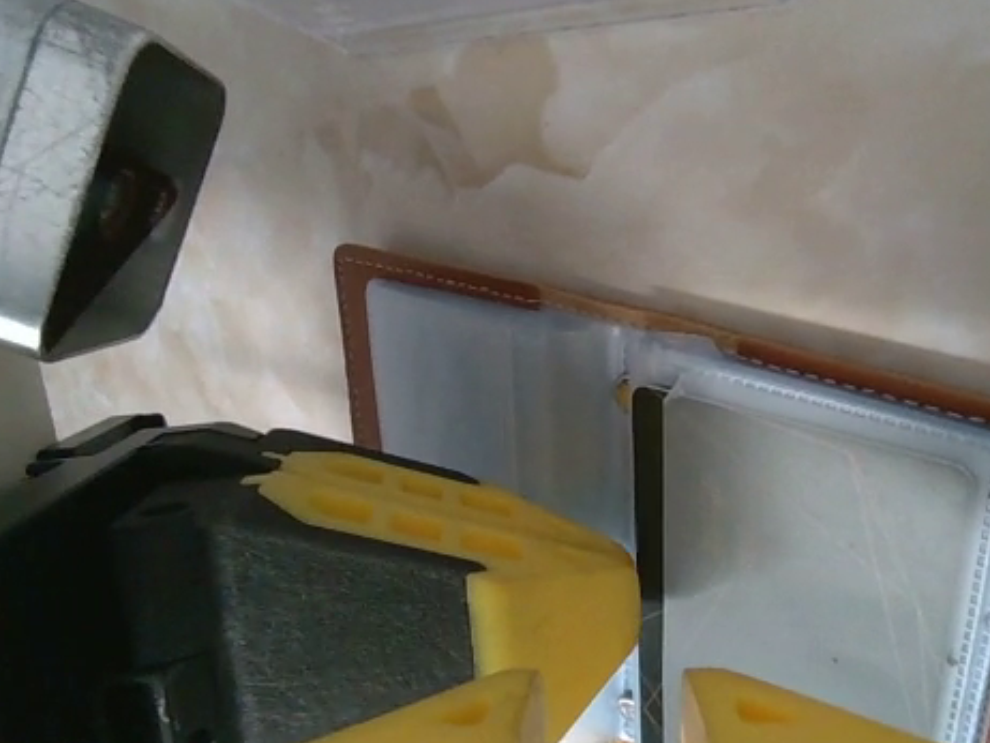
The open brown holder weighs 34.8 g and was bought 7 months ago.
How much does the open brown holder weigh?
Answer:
The open brown holder weighs 34.8 g.
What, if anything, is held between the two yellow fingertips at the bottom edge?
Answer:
Nothing that can be seen
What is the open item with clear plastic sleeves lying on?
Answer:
A mottled beige surface
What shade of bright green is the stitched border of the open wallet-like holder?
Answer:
It's brown, not green
